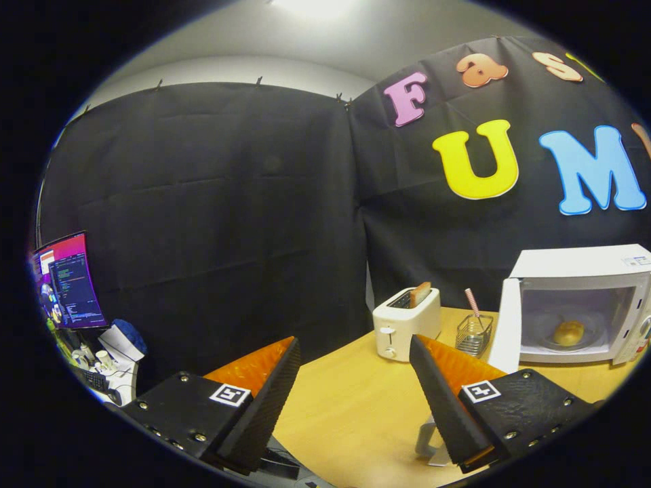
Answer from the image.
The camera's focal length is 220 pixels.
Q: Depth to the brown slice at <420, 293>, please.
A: 471 millimeters
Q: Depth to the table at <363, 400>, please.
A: 346 millimeters
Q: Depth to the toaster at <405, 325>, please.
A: 415 millimeters
